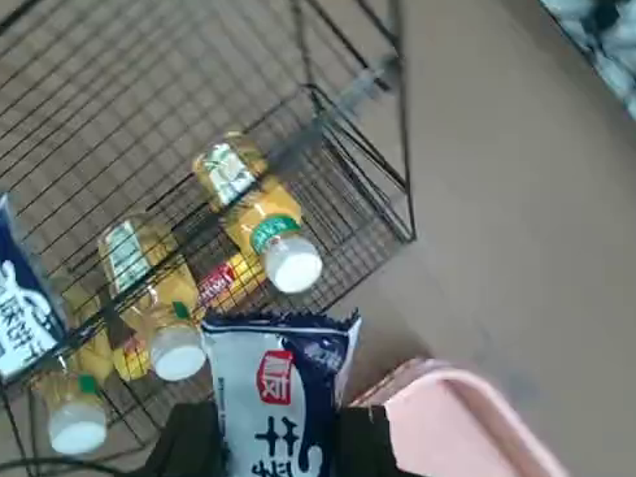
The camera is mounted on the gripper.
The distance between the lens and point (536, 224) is 24.3 in.
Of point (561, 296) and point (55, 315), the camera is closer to point (55, 315).
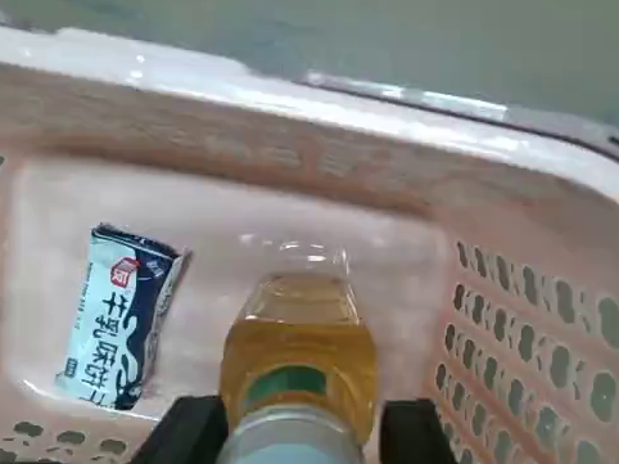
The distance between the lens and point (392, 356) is 10.9 in.
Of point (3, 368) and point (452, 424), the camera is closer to point (452, 424).
